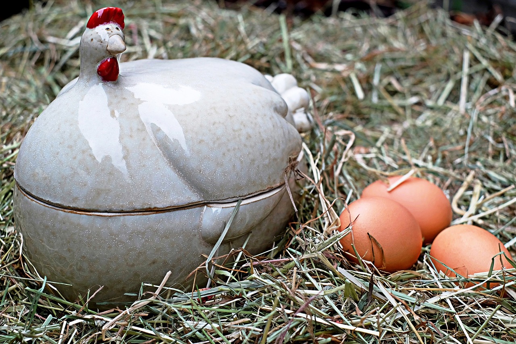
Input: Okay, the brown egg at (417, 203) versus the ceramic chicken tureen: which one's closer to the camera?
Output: The ceramic chicken tureen.
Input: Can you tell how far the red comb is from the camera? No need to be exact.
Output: 407 mm.
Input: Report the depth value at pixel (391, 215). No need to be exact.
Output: 453 mm.
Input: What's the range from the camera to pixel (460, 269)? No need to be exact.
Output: 457 mm.
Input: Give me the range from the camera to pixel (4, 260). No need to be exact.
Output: 455 mm.
